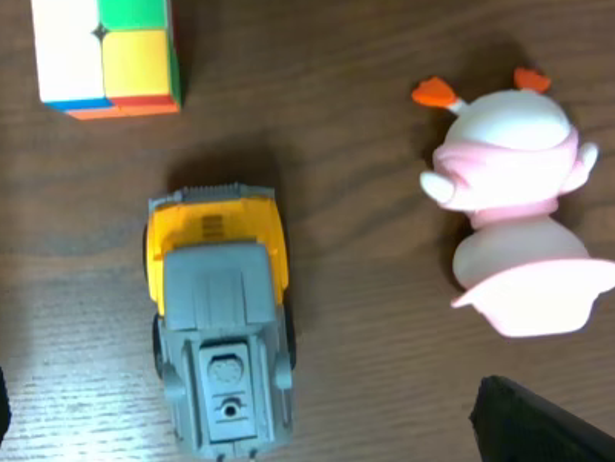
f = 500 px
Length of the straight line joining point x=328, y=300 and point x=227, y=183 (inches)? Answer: 3.0 in
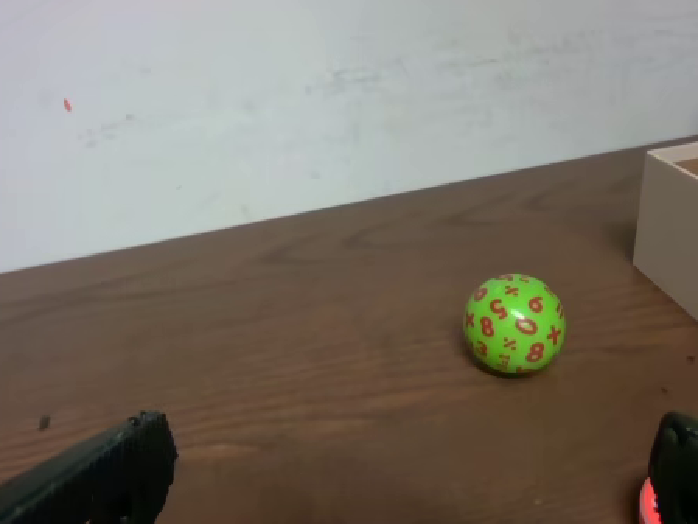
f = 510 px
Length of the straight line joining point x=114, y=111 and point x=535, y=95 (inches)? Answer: 18.3 in
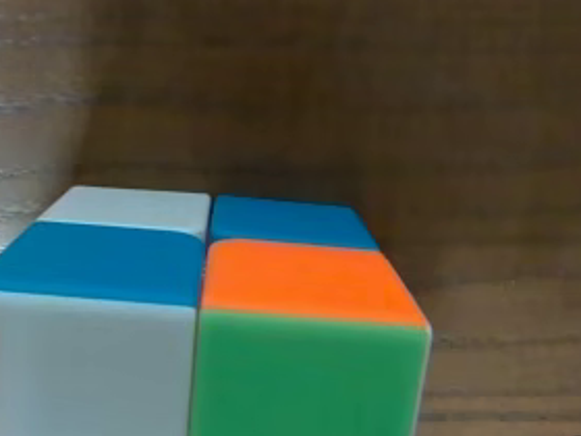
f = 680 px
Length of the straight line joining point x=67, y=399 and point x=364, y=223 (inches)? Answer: 2.6 in
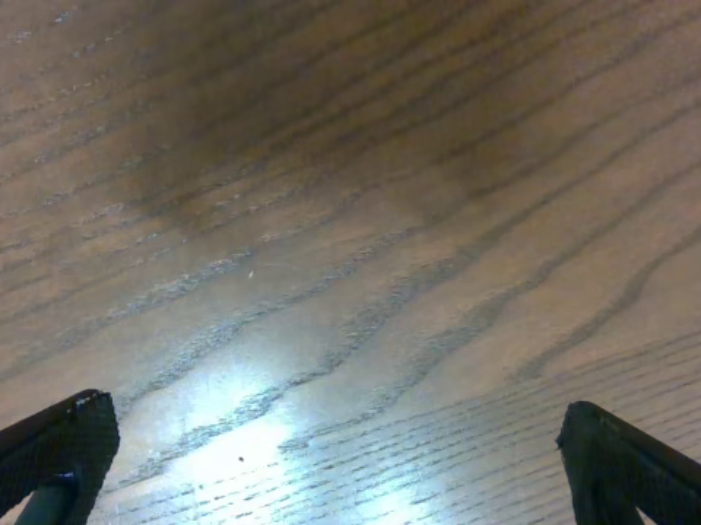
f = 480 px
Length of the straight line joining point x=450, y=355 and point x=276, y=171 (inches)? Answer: 3.1 in
